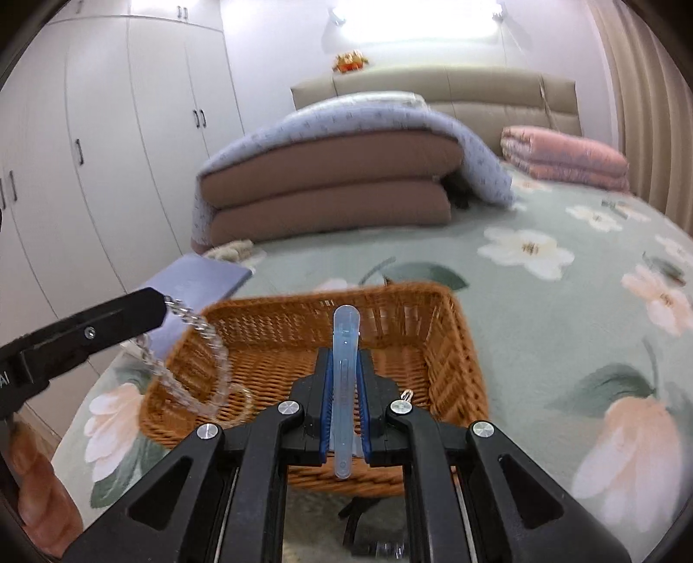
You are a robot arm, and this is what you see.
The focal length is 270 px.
Distance from camera: which is greater, the point at [202, 393] or the point at [389, 173]?
Answer: The point at [389, 173]
camera-to-point at [192, 180] minus camera-to-point at [371, 428]? [centimeters] Roughly is fine.
Answer: 119 centimetres
Which is farther out, the point at [539, 178] or the point at [348, 301]?
Answer: The point at [539, 178]
Please estimate how far the point at [348, 301] lies from the point at [202, 393]. [centimeters] Roughly is fine.
Answer: 19 centimetres
Find the depth of the point at [172, 441]. [centimeters] Roughly is fine.
Answer: 15 centimetres
Please give distance of the point at [539, 178] from the point at [172, 441]. [centimeters] Roughly is fine.
Answer: 129 centimetres
